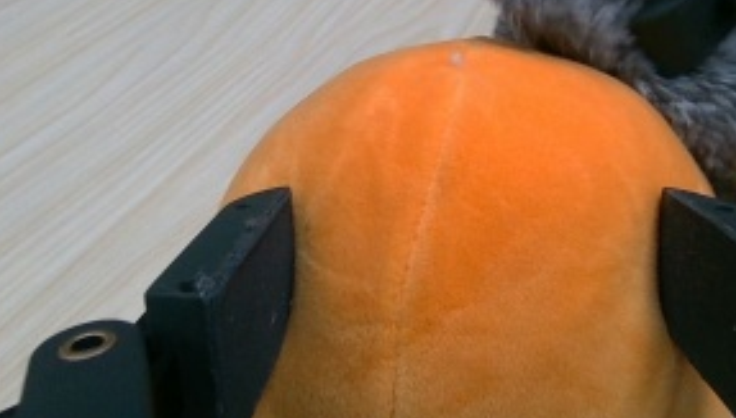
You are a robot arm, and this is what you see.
Need depth of the ball seen at x=460, y=265 from the camera.
A) 0.31 metres B) 0.08 metres C) 0.13 metres D) 0.20 metres
B
Which is more close to camera, point x=232, y=103 or point x=252, y=252?
A) point x=232, y=103 B) point x=252, y=252
B
If you stretched a string from the ball seen at x=460, y=265 straight to point x=188, y=150, how long would it be?
A) 0.20 metres B) 0.38 metres
A
Give me the range from the camera to point x=244, y=296.
A) 0.08 metres B) 0.04 metres
A
Distance of point x=532, y=114 from camera < 0.2 metres?
A) No B) Yes
B
How far from the camera would you say point x=188, y=150 is?
A) 0.14 metres B) 0.26 metres
B
